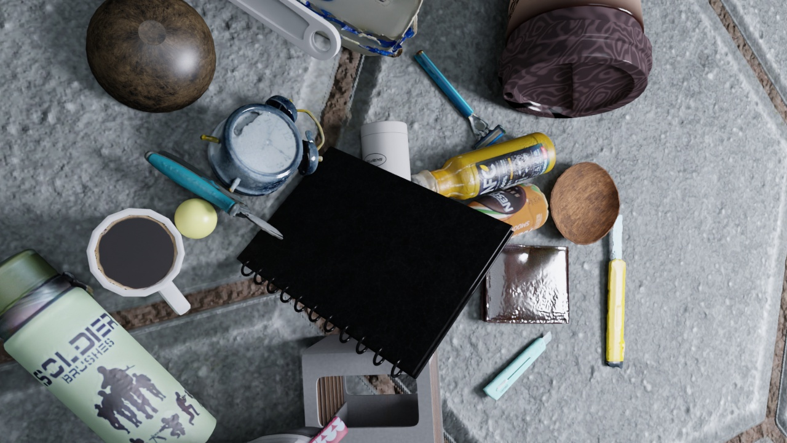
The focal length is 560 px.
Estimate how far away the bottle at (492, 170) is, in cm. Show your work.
Edges: (413, 182), (551, 140)
Real size across the line of sight: about 17.2 cm
Size in the image = sqrt((551 - 413)^2 + (182 - 140)^2) = 144 px
Depth = focal length * real size / size in the image = 560 * 17.2 / 144 = 66.9 cm
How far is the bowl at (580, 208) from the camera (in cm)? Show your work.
Edges: (584, 162), (584, 244)
Real size across the line of sight: about 10.9 cm
Size in the image = 244 - 162 = 82 px
Depth = focal length * real size / size in the image = 560 * 10.9 / 82 = 74.4 cm
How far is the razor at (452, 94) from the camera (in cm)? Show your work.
Edges: (413, 56), (500, 139)
Real size across the line of sight: about 14.7 cm
Size in the image = sqrt((500 - 413)^2 + (139 - 56)^2) = 120 px
Depth = focal length * real size / size in the image = 560 * 14.7 / 120 = 68.6 cm
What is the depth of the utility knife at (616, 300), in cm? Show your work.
Edges: (618, 215), (615, 366)
Real size across the line of sight: about 20.3 cm
Size in the image = sqrt((618 - 615)^2 + (366 - 215)^2) = 151 px
Depth = focal length * real size / size in the image = 560 * 20.3 / 151 = 75.3 cm
